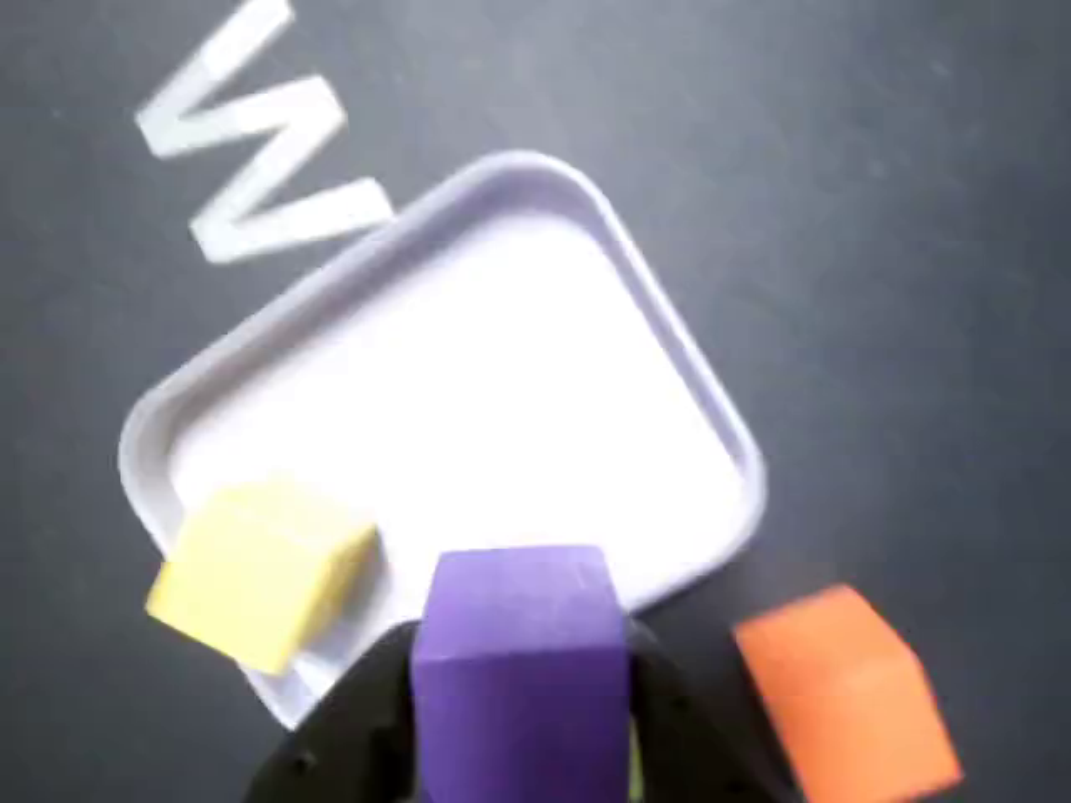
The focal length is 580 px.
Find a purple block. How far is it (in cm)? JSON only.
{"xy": [519, 653], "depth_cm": 8.6}
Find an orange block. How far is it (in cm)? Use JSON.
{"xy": [842, 685], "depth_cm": 9.6}
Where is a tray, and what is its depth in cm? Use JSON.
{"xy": [486, 377], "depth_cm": 12.0}
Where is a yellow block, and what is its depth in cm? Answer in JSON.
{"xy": [258, 572], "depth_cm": 9.8}
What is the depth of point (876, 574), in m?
0.122
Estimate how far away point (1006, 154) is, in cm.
10.8
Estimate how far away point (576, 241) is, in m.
0.114
